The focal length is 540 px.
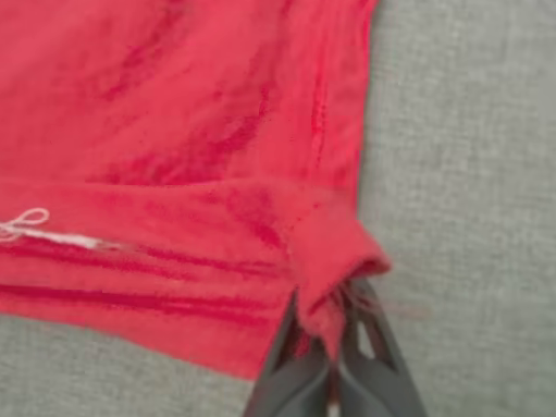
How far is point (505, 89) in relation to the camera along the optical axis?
0.164 meters

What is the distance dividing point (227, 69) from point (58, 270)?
8.1cm

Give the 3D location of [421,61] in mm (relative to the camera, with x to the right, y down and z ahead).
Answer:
(47, -47, 174)

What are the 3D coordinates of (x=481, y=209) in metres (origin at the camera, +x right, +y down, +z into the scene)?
(0.058, 0.000, 0.149)

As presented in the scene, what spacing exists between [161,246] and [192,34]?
7.9cm

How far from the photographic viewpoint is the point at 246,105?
174 mm

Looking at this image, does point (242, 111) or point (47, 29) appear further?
point (47, 29)

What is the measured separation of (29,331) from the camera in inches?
6.40

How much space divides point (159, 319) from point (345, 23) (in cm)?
11.1

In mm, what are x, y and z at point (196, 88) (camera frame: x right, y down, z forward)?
(-26, -38, 179)

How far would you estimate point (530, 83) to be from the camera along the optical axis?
16.3cm

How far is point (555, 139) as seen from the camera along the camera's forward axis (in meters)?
0.154

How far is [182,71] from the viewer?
184 mm

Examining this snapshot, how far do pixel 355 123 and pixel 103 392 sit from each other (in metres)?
0.107

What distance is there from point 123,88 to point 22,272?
0.222ft

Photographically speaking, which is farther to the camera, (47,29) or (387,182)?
(47,29)

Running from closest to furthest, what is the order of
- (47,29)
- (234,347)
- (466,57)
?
1. (234,347)
2. (466,57)
3. (47,29)

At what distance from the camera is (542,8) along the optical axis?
0.176 metres

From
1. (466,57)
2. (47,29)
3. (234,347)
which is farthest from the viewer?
(47,29)

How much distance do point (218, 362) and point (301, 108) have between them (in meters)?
0.082

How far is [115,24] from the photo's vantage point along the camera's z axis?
19.4cm

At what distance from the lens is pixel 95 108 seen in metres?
0.186

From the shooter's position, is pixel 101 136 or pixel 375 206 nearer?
pixel 375 206
